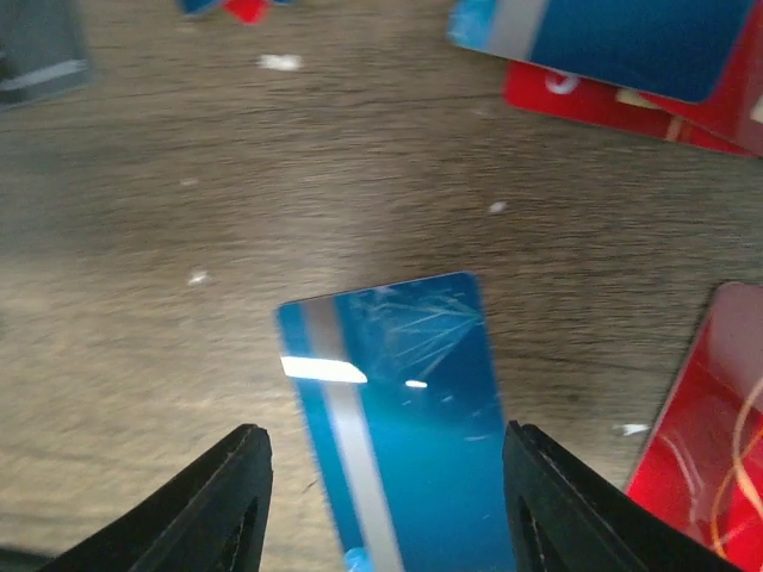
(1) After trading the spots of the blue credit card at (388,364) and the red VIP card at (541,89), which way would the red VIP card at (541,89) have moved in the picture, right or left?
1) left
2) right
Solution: 1
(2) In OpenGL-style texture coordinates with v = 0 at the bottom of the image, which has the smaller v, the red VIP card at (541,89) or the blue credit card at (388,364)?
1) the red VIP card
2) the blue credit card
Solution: 2
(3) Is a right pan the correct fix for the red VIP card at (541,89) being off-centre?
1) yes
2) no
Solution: 1
